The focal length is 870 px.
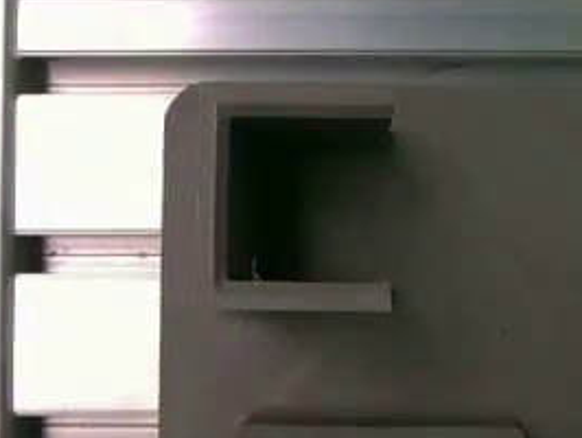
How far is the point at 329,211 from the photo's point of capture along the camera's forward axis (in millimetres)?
182

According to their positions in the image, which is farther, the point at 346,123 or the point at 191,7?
the point at 191,7

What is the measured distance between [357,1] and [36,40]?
0.07m

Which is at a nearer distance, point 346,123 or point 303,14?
point 346,123

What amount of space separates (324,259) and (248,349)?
0.97 inches

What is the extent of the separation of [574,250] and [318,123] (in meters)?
0.06

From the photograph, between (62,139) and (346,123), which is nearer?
(346,123)

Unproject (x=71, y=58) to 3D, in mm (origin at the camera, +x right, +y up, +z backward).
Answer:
(-49, 36, -198)

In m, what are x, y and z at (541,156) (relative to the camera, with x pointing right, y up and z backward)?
(0.053, 0.013, -0.181)

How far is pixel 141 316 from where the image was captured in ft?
0.63

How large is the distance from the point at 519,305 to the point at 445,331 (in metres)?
0.02

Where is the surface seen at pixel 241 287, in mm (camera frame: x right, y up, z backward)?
(-8, -11, -144)

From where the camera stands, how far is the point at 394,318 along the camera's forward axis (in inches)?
7.10

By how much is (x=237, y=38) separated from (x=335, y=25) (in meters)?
0.02

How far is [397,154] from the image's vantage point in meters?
0.18

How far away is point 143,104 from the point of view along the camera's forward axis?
0.19m

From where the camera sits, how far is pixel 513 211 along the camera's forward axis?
0.592ft

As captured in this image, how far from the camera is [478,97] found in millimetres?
183

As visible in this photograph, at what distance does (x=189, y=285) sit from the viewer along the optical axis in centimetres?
18.5

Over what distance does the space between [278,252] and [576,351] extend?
0.216 ft

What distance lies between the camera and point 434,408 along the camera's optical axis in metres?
0.18
